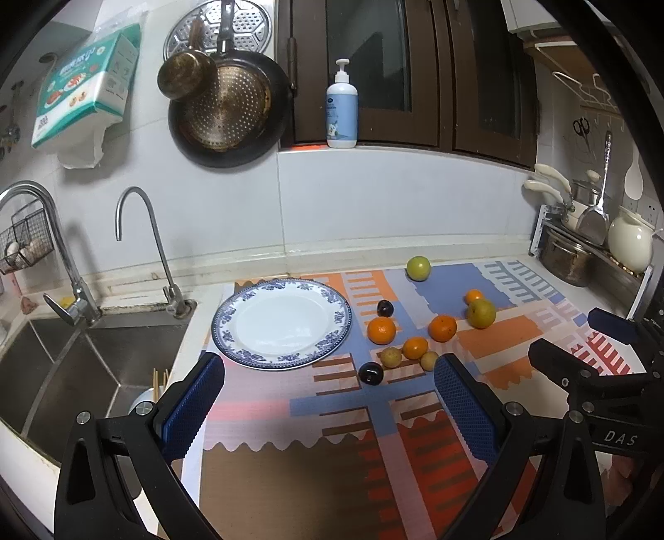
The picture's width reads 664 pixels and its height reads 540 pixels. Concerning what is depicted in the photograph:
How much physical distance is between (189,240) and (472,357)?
0.55 m

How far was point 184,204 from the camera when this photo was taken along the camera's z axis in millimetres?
427

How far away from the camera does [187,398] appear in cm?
7.4

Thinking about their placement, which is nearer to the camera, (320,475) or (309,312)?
(320,475)

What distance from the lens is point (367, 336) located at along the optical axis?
0.36 metres

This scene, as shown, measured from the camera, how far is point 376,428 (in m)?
0.24

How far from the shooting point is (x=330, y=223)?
50.2cm

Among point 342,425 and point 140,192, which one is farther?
point 140,192

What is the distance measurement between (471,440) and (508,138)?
77.8cm

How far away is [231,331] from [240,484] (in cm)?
23.0

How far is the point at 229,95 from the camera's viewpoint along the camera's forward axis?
0.31 metres

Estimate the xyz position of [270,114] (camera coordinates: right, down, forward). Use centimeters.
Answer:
(-9.5, -27.2, 34.1)

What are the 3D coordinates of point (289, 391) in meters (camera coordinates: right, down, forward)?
(-0.047, 0.131, 0.282)

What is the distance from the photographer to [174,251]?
0.47 meters

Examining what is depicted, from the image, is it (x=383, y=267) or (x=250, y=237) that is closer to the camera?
(x=250, y=237)

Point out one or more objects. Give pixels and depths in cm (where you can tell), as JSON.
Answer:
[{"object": "steel sink", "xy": [62, 366]}, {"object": "empty blue-rimmed white plate", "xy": [224, 332], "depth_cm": 35.7}, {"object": "yellow-green fruit", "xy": [482, 312], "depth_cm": 34.2}]

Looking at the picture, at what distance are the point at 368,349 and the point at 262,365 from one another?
145mm

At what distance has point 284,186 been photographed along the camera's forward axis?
449mm
